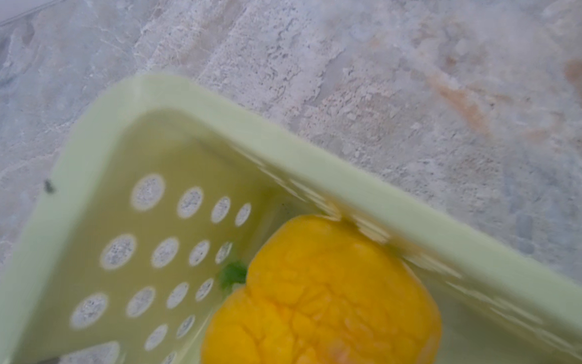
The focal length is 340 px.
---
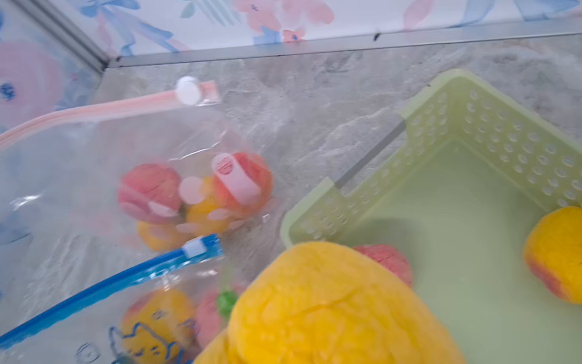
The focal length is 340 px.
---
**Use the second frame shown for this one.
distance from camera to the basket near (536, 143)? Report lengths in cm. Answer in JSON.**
{"estimate_cm": 25.3}

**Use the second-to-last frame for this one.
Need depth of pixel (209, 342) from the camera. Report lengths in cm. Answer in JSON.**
{"estimate_cm": 9.3}

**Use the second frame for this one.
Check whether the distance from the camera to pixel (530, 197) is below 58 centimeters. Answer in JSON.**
{"estimate": true}

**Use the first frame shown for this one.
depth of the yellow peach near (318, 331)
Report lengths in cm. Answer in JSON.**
{"estimate_cm": 8.0}

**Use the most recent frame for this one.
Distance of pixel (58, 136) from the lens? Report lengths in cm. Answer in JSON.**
{"estimate_cm": 26.8}

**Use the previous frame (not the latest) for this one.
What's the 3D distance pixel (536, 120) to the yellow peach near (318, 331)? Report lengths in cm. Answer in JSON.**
{"estimate_cm": 11.4}

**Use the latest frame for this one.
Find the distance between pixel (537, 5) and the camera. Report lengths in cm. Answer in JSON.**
{"estimate_cm": 37.1}

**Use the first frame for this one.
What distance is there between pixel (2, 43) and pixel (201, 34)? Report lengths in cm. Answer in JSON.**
{"estimate_cm": 12.7}

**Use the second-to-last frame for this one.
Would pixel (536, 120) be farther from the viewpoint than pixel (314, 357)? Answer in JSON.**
{"estimate": true}

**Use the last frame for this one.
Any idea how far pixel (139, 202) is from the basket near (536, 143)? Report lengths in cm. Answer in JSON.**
{"estimate_cm": 34.9}

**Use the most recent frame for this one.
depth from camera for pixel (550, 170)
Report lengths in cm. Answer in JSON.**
{"estimate_cm": 25.3}

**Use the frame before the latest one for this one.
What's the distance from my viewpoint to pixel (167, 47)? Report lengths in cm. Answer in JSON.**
{"estimate_cm": 18.3}

